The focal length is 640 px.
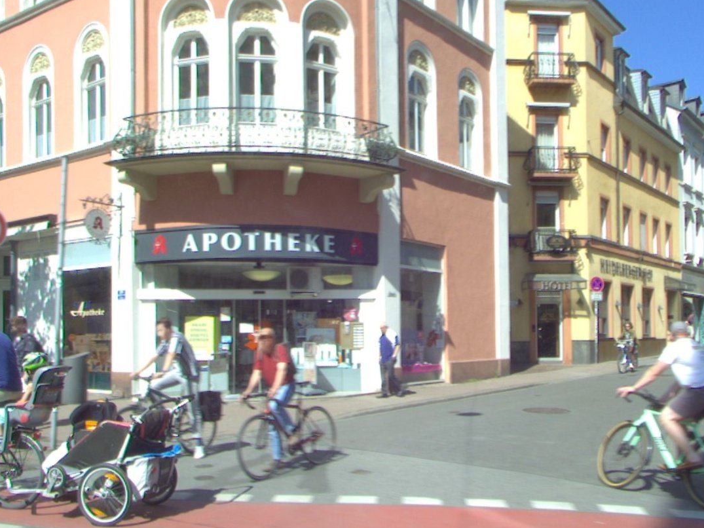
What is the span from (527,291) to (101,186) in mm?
15923

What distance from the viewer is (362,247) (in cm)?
1535

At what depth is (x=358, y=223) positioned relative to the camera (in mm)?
15247

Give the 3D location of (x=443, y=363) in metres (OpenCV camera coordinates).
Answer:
(2.51, 2.65, 17.49)

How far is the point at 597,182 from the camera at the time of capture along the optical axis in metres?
26.1

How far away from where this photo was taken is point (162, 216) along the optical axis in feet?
48.0

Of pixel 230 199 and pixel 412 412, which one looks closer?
pixel 412 412

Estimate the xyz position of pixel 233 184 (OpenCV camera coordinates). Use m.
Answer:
(-2.55, -1.64, 14.10)

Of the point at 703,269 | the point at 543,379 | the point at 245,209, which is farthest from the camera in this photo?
the point at 703,269

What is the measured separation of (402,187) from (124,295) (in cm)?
718

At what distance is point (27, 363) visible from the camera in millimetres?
5875

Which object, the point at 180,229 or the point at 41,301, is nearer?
the point at 180,229

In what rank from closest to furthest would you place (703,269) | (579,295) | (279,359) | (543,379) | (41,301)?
(279,359)
(41,301)
(543,379)
(579,295)
(703,269)

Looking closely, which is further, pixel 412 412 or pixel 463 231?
pixel 463 231

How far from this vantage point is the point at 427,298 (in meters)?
18.0

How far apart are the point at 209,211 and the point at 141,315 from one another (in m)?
2.88

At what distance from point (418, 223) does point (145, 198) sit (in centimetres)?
673

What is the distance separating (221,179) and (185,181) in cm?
115

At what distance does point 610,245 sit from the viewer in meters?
26.6

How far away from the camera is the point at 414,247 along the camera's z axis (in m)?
16.8

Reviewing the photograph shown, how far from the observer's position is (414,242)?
662 inches

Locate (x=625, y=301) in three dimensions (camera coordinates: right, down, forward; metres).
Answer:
(12.11, 1.59, 28.34)

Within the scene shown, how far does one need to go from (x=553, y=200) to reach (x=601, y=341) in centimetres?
579
